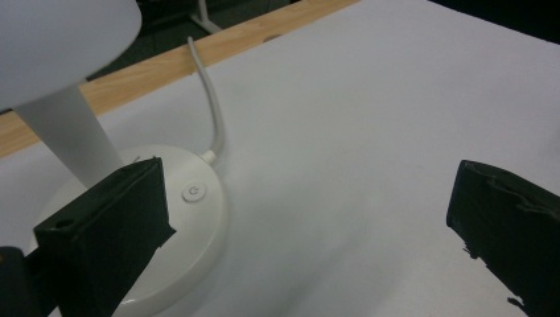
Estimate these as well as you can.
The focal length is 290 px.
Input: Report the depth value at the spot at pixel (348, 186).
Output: 22.9 cm.
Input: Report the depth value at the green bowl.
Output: This image doesn't seem to have a green bowl in it.
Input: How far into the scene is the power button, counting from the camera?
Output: 18.7 cm.
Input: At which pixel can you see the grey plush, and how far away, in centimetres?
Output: I can't find the grey plush in this picture.
